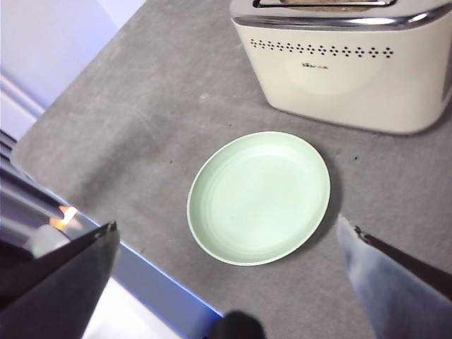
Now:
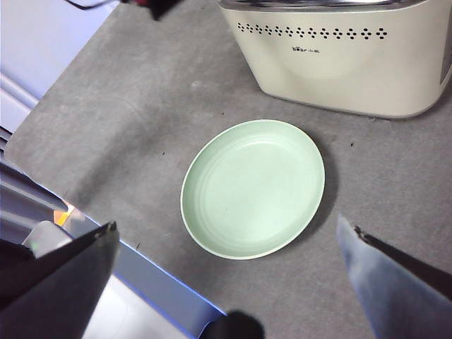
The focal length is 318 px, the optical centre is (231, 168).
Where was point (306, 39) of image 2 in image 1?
[316, 56]
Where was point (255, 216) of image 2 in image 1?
[260, 224]
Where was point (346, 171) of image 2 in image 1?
[350, 184]
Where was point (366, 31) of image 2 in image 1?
[373, 50]
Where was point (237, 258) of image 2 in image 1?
[242, 264]
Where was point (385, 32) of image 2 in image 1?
[391, 51]
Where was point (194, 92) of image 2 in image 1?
[202, 104]
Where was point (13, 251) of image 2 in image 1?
[14, 252]
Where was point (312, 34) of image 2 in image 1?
[322, 51]
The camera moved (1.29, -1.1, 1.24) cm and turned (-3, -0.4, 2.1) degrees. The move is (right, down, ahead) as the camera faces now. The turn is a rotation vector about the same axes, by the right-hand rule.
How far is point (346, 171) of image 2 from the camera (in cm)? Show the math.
Same point in image 1: (350, 184)
Lens distortion: small
Without the rotation = (350, 184) rotated by (3, 0.4, -2.1) degrees = (353, 163)
Disparity in y = 163 - 171 = -8 px, too small to triangulate
Depth ≈ 39.3 cm
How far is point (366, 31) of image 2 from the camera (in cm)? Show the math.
Same point in image 1: (373, 50)
Lens distortion: small
Without the rotation = (373, 50) rotated by (3, 0.4, -2.1) degrees = (374, 25)
Disparity in x = 374 - 366 = 8 px, too small to triangulate
Depth ≈ 28.9 cm
